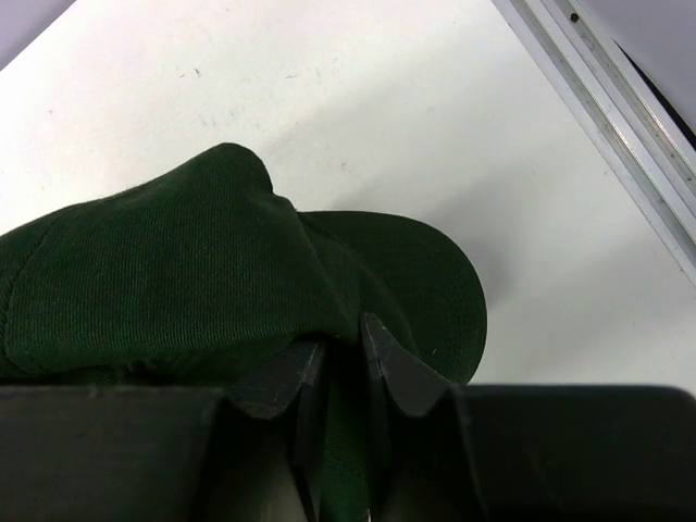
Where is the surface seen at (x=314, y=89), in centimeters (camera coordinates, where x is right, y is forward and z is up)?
(-2.9, 39.6, 15.7)

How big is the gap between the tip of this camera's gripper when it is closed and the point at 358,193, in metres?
0.244

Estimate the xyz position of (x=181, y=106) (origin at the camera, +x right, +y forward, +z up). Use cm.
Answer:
(-16.9, 43.7, 15.8)

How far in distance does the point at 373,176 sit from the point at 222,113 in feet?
0.557

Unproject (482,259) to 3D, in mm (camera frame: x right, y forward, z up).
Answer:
(111, 348, 0)

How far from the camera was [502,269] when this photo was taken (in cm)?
34.3

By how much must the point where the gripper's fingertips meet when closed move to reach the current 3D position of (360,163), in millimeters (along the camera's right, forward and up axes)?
(16, 231, 104)

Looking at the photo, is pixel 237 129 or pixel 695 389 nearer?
pixel 695 389

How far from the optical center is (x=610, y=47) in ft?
1.111

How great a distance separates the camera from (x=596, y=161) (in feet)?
1.069

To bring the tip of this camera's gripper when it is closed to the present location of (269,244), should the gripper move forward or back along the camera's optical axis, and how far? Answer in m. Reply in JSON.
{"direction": "back", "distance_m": 0.021}

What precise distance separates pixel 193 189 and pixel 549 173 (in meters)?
0.293

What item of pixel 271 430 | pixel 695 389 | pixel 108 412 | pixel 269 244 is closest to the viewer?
pixel 108 412

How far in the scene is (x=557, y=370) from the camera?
329 mm

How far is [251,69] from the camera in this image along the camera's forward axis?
415 millimetres

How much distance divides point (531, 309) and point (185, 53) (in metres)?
0.413

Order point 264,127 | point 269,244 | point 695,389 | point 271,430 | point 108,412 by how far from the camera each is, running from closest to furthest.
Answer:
point 108,412, point 271,430, point 269,244, point 695,389, point 264,127

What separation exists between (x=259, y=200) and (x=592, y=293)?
287 mm

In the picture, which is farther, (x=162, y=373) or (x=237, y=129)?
(x=237, y=129)

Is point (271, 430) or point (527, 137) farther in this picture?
point (527, 137)

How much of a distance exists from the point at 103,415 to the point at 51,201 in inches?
21.84

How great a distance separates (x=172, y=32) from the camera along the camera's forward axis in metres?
0.443

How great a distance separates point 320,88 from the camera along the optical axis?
394 millimetres

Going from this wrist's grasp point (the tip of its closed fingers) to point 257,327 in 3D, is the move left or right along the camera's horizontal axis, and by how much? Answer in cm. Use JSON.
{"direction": "left", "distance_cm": 2.1}

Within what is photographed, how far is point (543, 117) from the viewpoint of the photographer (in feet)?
1.112

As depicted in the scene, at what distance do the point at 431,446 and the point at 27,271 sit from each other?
0.131 metres

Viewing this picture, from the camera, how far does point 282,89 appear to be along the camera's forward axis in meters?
0.405
